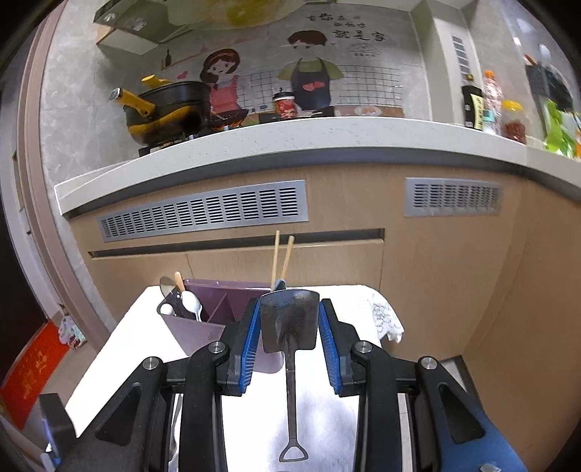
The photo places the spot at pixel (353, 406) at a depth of 22.7 cm.
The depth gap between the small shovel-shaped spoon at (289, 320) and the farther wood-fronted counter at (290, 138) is 22.1 cm.
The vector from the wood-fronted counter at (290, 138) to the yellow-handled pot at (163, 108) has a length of 44.4 cm.
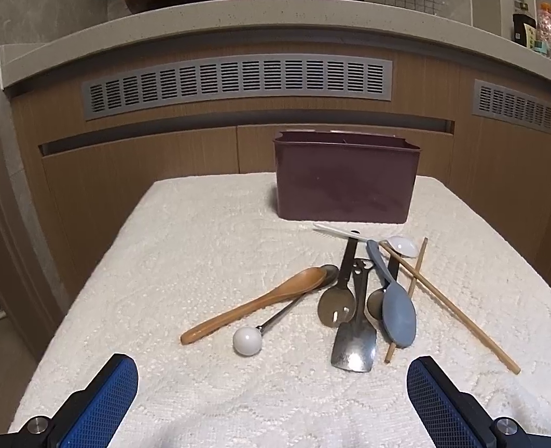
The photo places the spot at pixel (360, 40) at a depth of 49.7 cm.
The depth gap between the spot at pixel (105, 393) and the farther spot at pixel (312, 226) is 32.7 cm.
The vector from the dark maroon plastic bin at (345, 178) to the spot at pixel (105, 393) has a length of 35.6 cm.
